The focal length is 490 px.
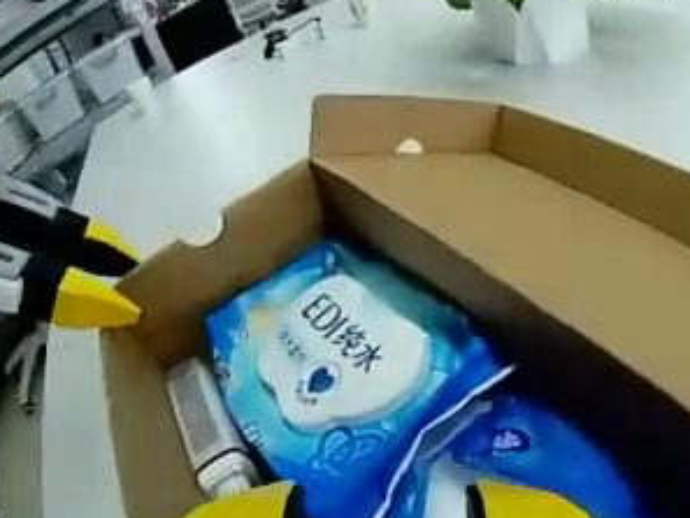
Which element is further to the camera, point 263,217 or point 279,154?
point 279,154

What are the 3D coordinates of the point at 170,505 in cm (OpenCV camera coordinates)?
(-7.3, 9.9, 17.2)

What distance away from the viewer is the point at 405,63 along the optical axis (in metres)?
0.669

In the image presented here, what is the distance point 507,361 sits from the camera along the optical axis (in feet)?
0.571

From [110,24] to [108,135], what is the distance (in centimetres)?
425.9

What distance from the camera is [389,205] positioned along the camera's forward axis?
22.2cm

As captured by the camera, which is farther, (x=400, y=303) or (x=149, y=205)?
(x=149, y=205)

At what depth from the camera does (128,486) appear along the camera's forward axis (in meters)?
0.154

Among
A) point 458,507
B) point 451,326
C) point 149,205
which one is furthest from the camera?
point 149,205

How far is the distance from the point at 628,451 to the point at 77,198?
898 millimetres

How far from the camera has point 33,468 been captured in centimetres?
141.2

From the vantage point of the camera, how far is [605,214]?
0.256m

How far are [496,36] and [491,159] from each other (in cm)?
29.2

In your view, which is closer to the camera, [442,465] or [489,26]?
[442,465]

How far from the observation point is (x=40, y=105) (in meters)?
1.821

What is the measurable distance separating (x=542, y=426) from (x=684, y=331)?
0.061 metres

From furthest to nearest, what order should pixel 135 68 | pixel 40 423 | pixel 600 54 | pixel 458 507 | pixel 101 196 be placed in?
pixel 135 68, pixel 40 423, pixel 101 196, pixel 600 54, pixel 458 507

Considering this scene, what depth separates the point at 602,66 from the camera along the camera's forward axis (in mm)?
465

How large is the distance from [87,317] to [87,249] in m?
0.063

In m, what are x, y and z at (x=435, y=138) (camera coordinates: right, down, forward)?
(0.062, -0.085, 0.330)

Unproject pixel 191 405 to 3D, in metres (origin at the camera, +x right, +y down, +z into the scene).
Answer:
(-0.085, 0.080, 0.253)

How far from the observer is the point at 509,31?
0.505 metres

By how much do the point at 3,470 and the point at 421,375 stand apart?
201.2 centimetres
